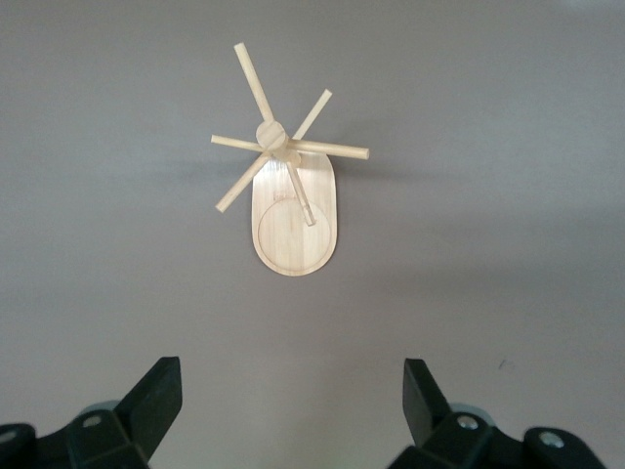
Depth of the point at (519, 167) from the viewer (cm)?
60.7 centimeters.
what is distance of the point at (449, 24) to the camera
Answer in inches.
22.8 inches.
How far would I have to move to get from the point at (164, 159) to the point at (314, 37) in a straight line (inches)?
12.1 inches.
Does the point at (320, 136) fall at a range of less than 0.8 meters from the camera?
Yes.
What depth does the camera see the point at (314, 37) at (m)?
0.585 meters.
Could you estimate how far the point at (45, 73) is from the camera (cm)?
59.6 centimeters.
